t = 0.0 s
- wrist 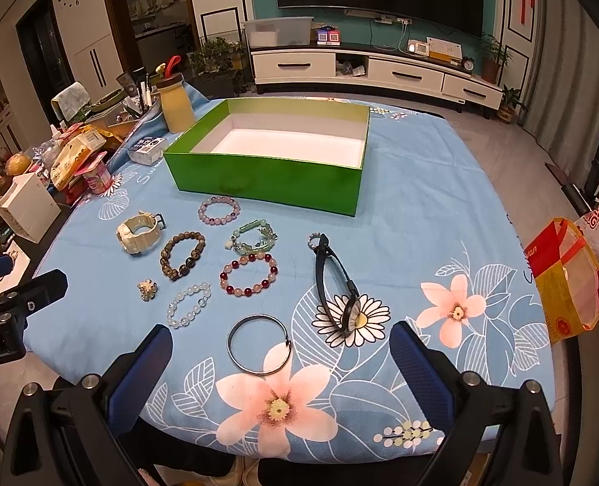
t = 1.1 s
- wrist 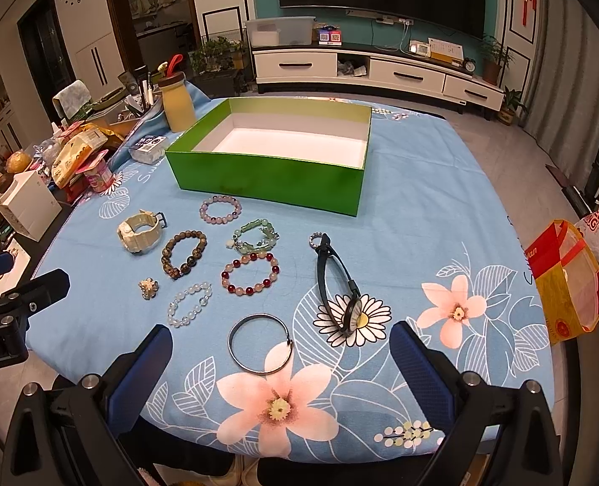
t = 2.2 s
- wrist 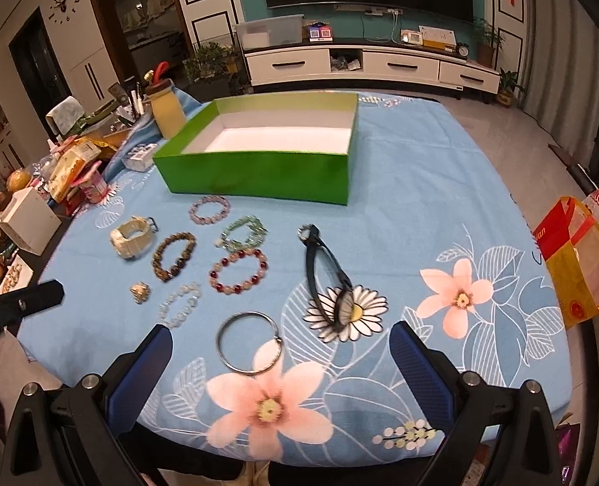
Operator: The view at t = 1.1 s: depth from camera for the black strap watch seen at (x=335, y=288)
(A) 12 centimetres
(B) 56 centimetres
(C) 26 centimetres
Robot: (C)
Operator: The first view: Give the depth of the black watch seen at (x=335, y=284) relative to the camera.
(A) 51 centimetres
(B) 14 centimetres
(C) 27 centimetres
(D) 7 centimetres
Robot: (C)
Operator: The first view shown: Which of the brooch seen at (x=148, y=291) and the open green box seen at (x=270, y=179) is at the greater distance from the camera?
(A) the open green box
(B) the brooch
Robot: (A)
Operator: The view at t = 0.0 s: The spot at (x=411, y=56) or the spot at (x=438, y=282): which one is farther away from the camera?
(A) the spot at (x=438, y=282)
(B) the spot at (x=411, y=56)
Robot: (B)
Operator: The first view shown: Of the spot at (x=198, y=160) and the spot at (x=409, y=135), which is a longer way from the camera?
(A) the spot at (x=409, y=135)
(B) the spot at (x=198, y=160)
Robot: (A)
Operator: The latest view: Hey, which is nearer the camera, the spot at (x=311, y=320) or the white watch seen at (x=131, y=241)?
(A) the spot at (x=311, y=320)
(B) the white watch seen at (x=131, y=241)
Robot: (A)
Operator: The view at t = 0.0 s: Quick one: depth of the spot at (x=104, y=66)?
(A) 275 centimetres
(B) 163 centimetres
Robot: (B)
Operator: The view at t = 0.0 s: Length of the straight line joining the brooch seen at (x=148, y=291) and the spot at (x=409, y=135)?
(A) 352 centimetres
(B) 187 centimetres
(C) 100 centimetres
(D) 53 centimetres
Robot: (D)
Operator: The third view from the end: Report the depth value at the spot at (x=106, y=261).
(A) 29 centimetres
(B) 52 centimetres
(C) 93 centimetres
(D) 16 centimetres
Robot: (A)
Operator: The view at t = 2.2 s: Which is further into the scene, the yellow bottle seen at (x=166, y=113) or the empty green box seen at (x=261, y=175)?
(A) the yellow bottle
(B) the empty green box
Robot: (A)
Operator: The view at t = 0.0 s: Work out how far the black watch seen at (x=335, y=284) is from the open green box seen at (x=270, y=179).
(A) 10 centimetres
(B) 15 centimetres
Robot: (B)
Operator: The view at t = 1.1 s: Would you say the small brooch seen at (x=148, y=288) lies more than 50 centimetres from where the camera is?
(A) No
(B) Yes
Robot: (A)
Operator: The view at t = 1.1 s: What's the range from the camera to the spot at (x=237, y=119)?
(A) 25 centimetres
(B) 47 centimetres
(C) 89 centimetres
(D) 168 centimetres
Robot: (B)
